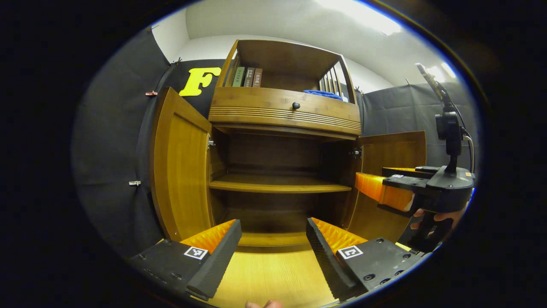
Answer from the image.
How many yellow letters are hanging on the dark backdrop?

Just one

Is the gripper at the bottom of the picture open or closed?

It's open

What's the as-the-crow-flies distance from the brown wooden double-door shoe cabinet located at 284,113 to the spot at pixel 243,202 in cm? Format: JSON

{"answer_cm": 66.0}

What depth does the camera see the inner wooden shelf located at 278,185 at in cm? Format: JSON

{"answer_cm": 50.7}

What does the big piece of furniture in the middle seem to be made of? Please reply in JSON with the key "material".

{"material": "wood"}

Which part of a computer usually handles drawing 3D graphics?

The graphics card (GPU)

